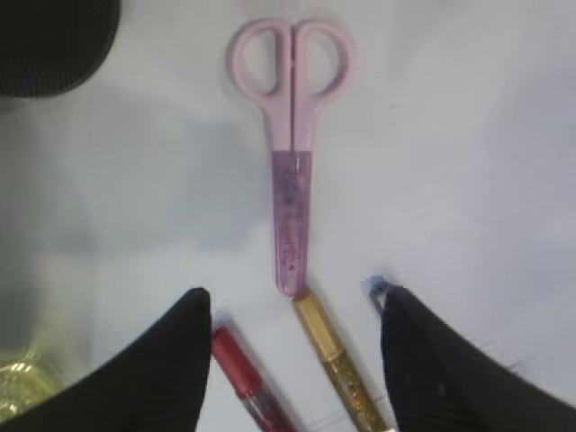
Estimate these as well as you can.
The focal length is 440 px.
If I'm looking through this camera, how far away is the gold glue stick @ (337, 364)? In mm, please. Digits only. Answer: 208
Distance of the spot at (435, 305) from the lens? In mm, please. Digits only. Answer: 214
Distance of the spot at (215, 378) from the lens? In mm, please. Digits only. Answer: 222
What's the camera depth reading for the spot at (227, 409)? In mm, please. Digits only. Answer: 225
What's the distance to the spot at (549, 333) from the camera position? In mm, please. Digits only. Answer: 217
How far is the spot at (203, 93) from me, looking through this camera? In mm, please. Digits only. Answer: 195
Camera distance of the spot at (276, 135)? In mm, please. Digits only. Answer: 198
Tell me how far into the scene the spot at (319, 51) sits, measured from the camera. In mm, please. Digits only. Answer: 191
